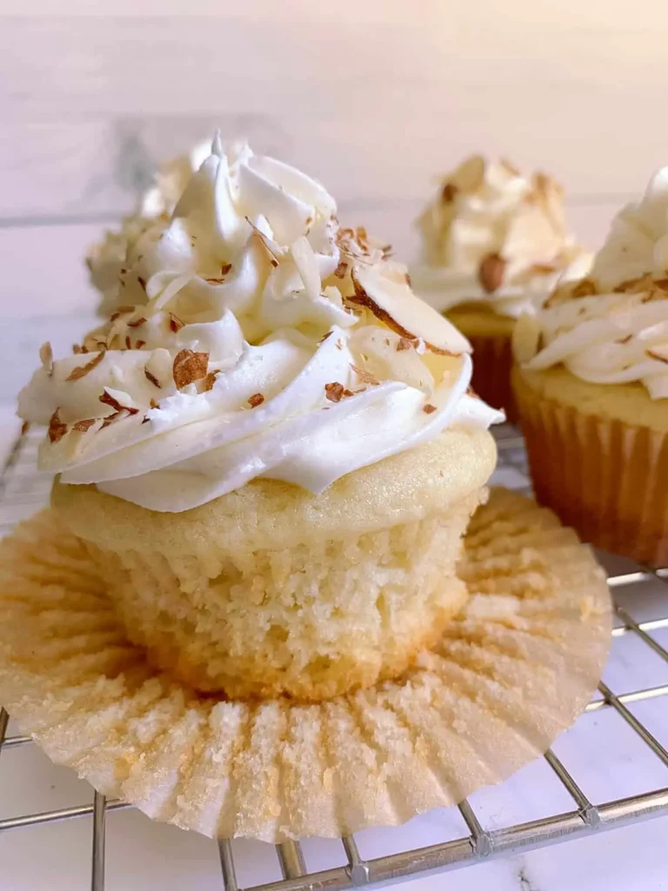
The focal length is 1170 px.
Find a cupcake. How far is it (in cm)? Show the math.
Position in the image: (269, 445)
Edge pixels: (216, 142), (318, 699)
Size in the image = sqrt((318 - 216)^2 + (699 - 142)^2) = 566 px
True size: about 8.3 cm
Distance from the camera = focal length * true size / size in the image = 1170 * 8.3 / 566 = 17.2 cm
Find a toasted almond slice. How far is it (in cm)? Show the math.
Position in the image: (405, 311)
Edge pixels: (353, 275), (469, 351)
Size in the image = sqrt((469 - 353)^2 + (351 - 275)^2) = 139 px
True size: about 2.2 cm
Distance from the camera = focal length * true size / size in the image = 1170 * 2.2 / 139 = 18.5 cm
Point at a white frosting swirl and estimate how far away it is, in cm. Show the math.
Position in the image: (250, 351)
Edge pixels: (19, 409), (436, 312)
Size in the image = sqrt((436 - 19)^2 + (409 - 312)^2) = 428 px
True size: about 6.3 cm
Distance from the camera = focal length * true size / size in the image = 1170 * 6.3 / 428 = 17.2 cm
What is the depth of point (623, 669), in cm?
19.0
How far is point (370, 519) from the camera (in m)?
0.165
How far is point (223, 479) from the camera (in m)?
0.160
